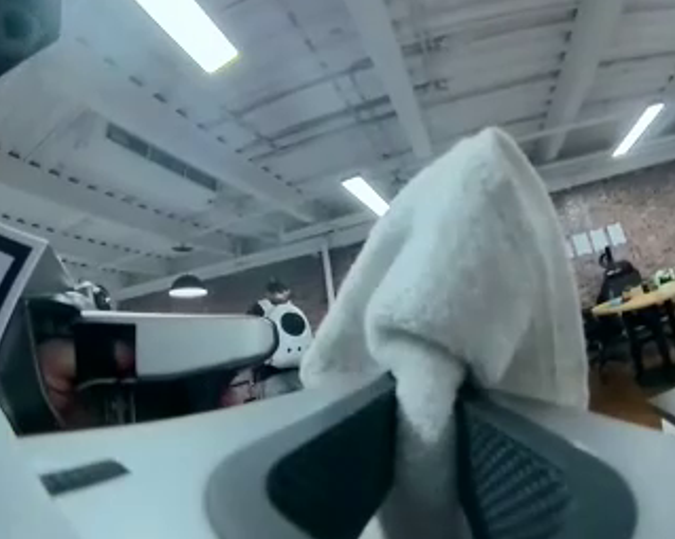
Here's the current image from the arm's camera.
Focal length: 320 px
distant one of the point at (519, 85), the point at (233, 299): the point at (233, 299)
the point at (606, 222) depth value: 3.43 m
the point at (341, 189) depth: 4.39 m
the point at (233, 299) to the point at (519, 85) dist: 5.28 m
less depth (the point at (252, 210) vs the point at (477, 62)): the point at (477, 62)
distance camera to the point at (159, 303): 6.48 m
